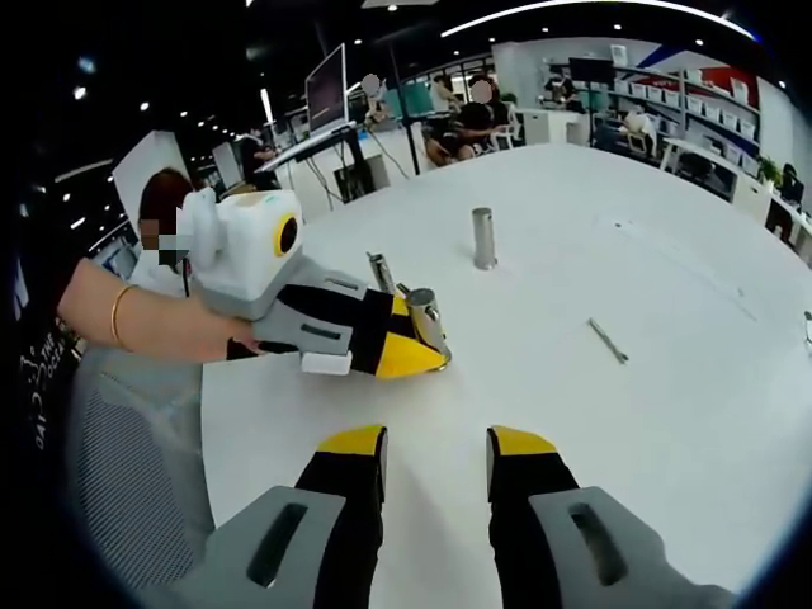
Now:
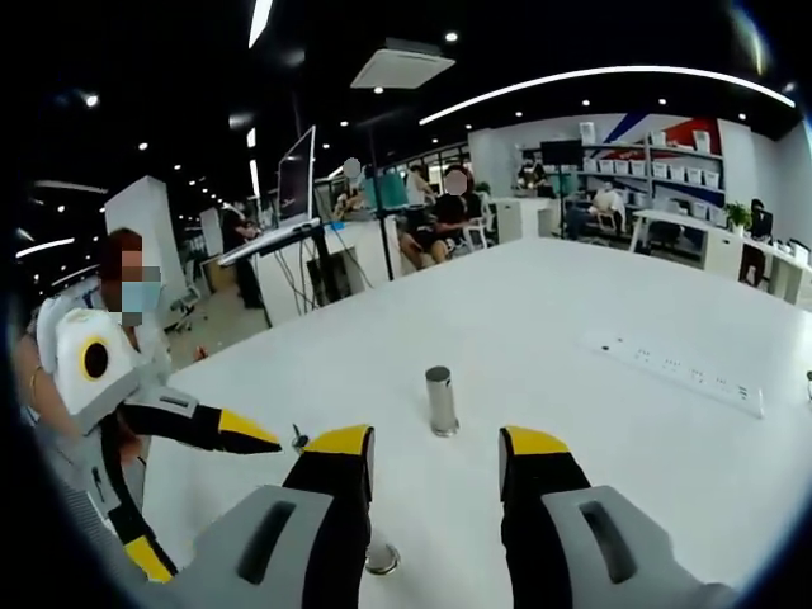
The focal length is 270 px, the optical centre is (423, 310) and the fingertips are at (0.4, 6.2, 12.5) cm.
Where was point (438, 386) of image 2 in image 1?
[481, 220]
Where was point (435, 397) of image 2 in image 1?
[478, 232]
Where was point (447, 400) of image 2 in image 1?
[488, 235]
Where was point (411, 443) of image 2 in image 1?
[455, 274]
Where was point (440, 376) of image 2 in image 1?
[483, 211]
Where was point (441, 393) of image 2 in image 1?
[484, 227]
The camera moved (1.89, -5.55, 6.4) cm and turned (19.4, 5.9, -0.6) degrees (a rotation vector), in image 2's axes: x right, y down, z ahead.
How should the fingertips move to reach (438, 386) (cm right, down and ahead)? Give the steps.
Match in image 1: (481, 220)
Lens distortion: too large to triangulate
Estimated depth ~ 19.7 cm
Right of the camera ~ 1.1 cm
Down from the camera ~ 5.7 cm
Offset = (right, down, depth) - fingertips = (1.1, 5.7, 19.7) - (0.4, 6.2, 12.5) = (0.7, -0.5, 7.2) cm
Would the fingertips close on that exact spot? no
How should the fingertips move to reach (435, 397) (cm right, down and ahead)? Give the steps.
Match in image 1: (478, 232)
Lens distortion: too large to triangulate
Estimated depth ~ 20.3 cm
Right of the camera ~ 1.0 cm
Down from the camera ~ 6.8 cm
Offset = (right, down, depth) - fingertips = (1.0, 6.8, 20.3) - (0.4, 6.2, 12.5) = (0.6, 0.6, 7.8) cm
Would the fingertips close on that exact spot? no
